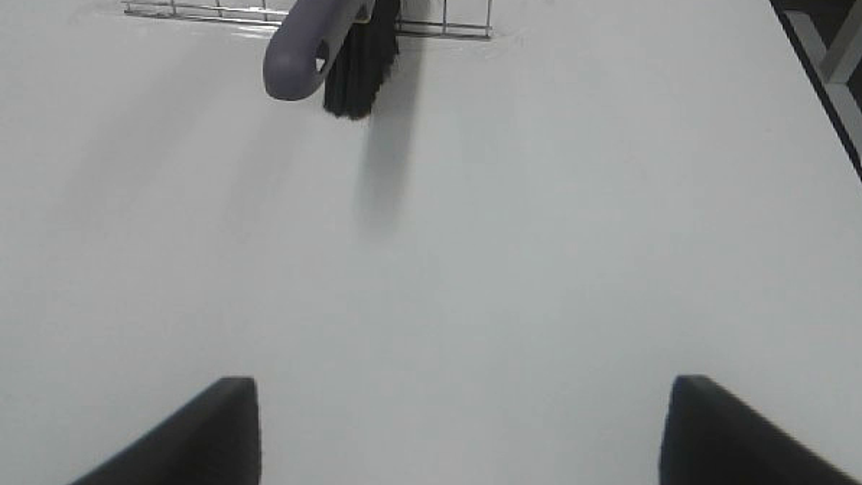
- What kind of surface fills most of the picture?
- A smooth, pale, slightly shiny surface
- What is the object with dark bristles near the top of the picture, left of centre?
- A brush
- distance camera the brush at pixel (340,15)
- Somewhere near 38.9 cm.
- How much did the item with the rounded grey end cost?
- The photo can't show what it cost.
